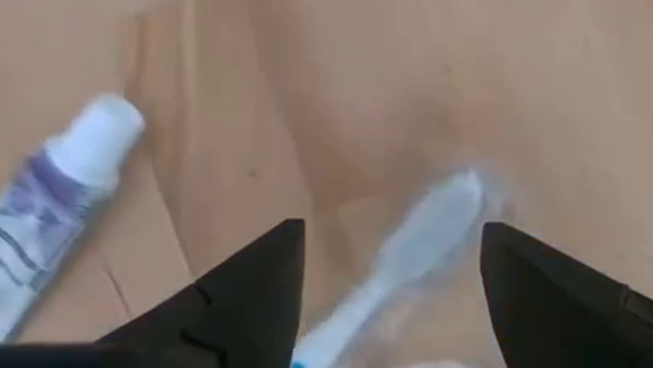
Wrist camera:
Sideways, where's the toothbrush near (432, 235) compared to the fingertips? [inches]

0.4 to the right

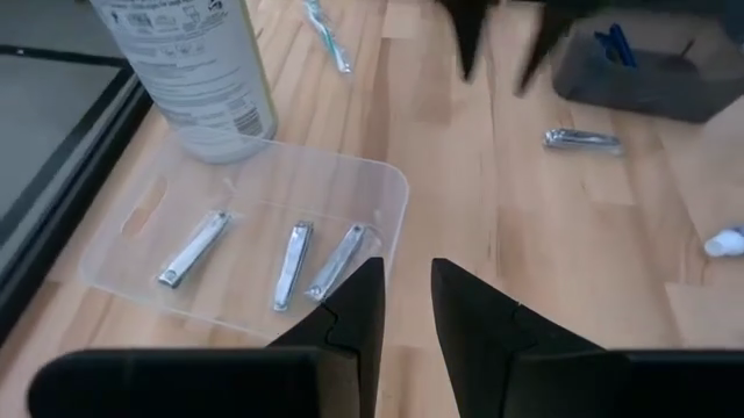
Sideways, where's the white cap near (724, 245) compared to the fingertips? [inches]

11.4 to the right

